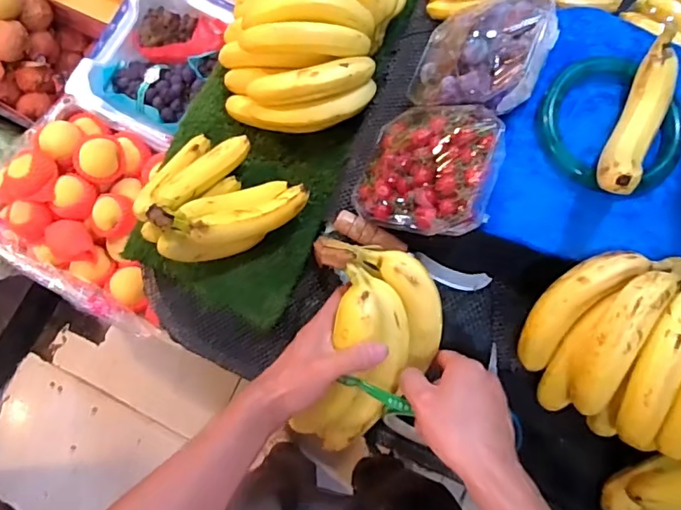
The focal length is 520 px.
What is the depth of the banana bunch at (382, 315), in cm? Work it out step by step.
Endpoints: (398, 251), (338, 451)
Real size ≈ 20.1 cm
Apparent size = √((398 − 338)² + (451 − 251)²) = 209 px
Distance = focal length × real size / apparent size = 520 × 20.1 / 209 = 50.0 cm
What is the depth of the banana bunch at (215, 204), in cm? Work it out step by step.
Endpoints: (140, 234), (249, 141)
Real size ≈ 16.8 cm
Apparent size = √((249 − 140)² + (234 − 141)²) = 143 px
Distance = focal length × real size / apparent size = 520 × 16.8 / 143 = 61.1 cm
